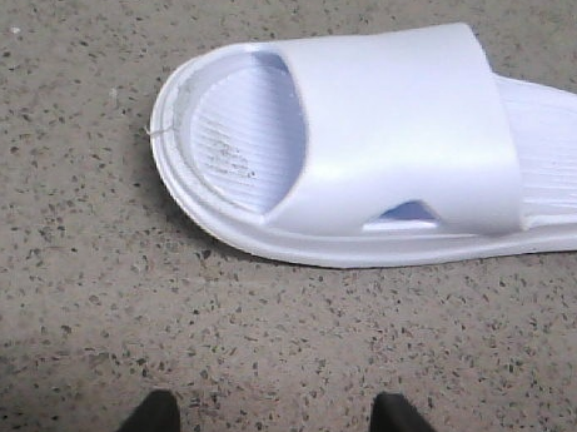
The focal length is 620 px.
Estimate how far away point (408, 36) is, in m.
0.245
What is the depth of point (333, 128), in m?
0.214
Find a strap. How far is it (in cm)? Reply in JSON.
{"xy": [406, 117], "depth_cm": 22.0}
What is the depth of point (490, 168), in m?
0.219
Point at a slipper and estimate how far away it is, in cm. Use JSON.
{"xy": [358, 150], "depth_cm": 21.3}
